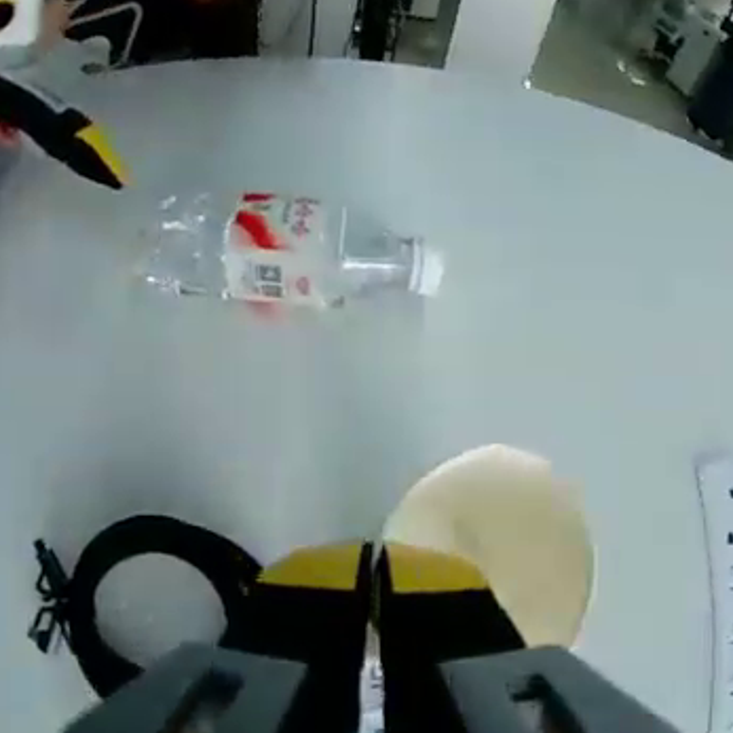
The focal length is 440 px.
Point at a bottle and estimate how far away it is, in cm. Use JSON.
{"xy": [267, 248], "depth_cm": 21.3}
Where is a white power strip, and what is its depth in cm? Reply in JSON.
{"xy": [725, 489], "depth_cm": 22.9}
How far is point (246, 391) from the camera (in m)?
0.230
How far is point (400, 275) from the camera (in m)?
0.237
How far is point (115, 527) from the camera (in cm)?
17.7
